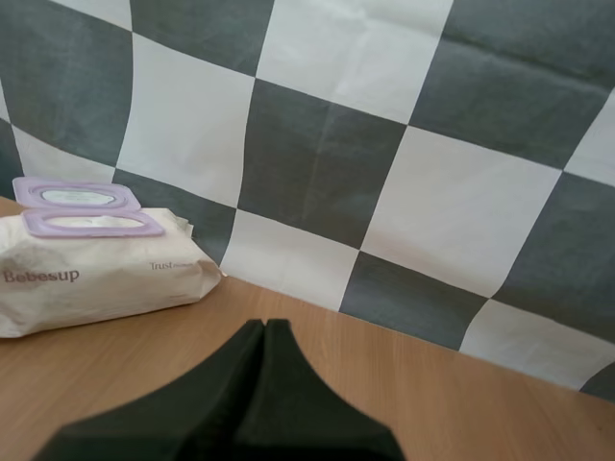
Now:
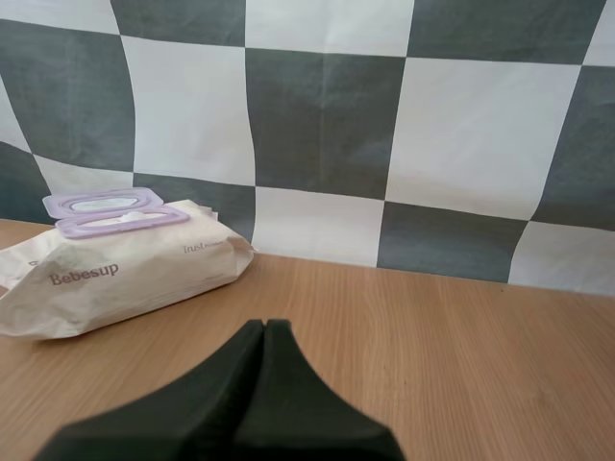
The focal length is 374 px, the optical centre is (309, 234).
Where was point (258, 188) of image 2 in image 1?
[238, 211]
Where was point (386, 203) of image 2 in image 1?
[361, 253]
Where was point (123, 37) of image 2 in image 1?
[134, 35]
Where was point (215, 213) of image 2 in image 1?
[191, 226]
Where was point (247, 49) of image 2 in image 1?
[257, 80]
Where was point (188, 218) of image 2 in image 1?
[163, 233]
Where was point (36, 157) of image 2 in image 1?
[14, 128]
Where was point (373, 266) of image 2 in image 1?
[335, 310]
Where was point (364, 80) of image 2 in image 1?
[364, 136]
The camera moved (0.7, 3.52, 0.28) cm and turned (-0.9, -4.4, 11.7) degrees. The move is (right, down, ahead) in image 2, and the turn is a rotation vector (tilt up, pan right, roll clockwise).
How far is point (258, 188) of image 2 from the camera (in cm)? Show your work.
Same point in image 1: (238, 211)
Lens distortion: small
Corrected for the turn = (238, 211) rotated by (0.9, 4.4, -11.7) degrees = (263, 217)
Disparity in y = 217 - 188 = 29 px
Pixels from centre = 217 - 234 = -17 px
Depth = (focal length * move down - pixels from centre * move ahead) / disparity = (374 * 3.52 - (-17) * 0.28) / 29 = (1316.48 - (-4.76)) / 29 = 1321.24 / 29 = 45.6 cm
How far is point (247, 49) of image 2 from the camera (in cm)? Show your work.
Same point in image 1: (257, 80)
Lens distortion: small
Corrected for the turn = (257, 80) rotated by (0.9, 4.4, -11.7) degrees = (255, 86)
Disparity in y = 86 - 49 = 37 px
Pixels from centre = 86 - 234 = -148 px
Depth = (focal length * move down - pixels from centre * move ahead) / disparity = (374 * 3.52 - (-148) * 0.28) / 37 = (1316.48 - (-41.44)) / 37 = 1357.92 / 37 = 36.7 cm
